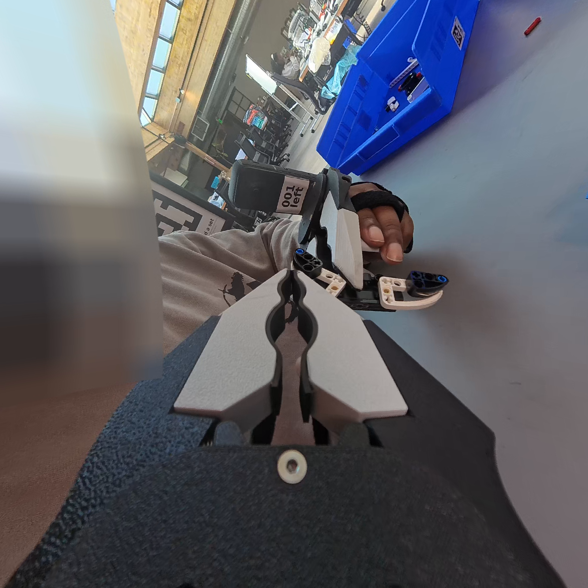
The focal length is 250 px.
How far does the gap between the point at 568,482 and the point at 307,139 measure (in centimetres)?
510.4

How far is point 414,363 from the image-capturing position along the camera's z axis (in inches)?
3.03

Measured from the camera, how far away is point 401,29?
47.6cm

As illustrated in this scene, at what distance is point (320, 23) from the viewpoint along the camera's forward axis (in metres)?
2.55

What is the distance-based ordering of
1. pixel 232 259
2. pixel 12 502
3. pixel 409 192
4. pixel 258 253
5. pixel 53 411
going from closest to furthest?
pixel 12 502
pixel 53 411
pixel 409 192
pixel 232 259
pixel 258 253

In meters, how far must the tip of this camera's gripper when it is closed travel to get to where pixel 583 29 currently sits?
0.37

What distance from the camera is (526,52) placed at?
0.28 meters

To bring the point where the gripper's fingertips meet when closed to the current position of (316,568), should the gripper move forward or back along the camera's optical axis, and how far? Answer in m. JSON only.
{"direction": "back", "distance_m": 0.115}

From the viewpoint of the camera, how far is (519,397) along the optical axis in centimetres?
16.0

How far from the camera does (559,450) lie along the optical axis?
0.14 metres

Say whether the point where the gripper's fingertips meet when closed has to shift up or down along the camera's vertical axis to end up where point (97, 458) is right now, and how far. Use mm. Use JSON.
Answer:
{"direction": "down", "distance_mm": 51}

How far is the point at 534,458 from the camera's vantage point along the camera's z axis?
0.471 ft

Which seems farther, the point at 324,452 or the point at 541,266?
the point at 541,266

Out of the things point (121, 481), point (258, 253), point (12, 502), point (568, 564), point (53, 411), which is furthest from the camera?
point (258, 253)

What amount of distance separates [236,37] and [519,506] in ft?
23.33

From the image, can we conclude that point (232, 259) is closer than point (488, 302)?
No

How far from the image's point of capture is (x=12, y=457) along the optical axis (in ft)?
0.63

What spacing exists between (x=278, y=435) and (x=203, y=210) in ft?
2.32

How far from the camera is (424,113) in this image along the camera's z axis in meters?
0.35

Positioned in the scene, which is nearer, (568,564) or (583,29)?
(568,564)

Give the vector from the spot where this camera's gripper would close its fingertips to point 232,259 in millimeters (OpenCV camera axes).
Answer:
(-104, -44, 264)

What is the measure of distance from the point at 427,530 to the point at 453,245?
0.27m

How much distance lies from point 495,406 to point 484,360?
0.106 ft

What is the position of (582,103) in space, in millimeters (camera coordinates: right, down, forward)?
(241, -160, 207)

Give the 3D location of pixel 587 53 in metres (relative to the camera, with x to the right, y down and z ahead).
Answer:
(0.263, -0.215, 0.221)

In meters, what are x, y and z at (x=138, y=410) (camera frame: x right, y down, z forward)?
(-0.040, 0.030, 0.064)

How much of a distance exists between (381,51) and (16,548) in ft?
2.80
